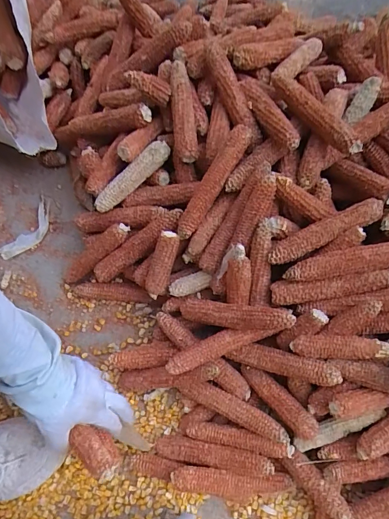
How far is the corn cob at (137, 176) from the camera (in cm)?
56.5
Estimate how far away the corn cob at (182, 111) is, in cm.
54.6
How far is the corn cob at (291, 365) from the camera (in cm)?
48.5
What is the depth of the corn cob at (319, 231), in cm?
48.4
